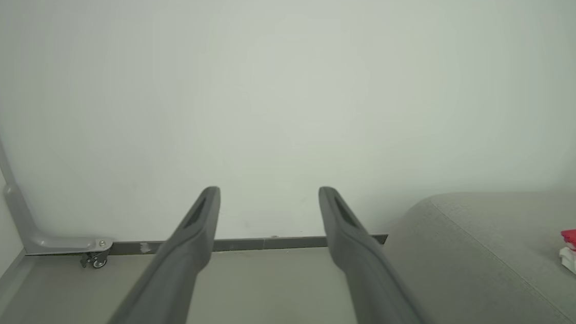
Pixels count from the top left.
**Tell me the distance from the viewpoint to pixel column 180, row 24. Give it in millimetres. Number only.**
549

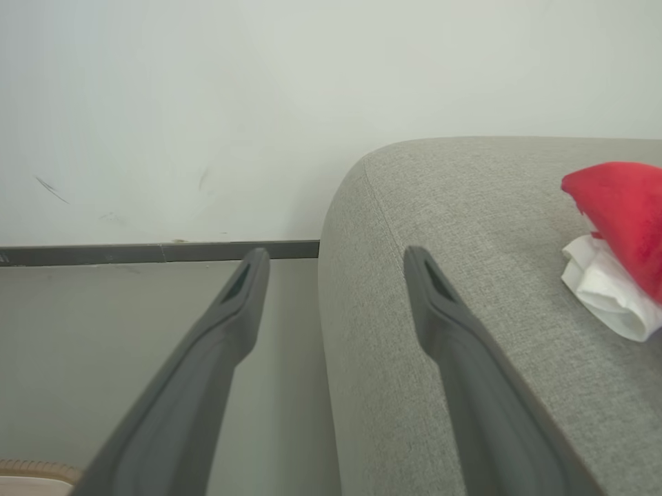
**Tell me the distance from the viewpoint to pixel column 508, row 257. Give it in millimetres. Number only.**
221

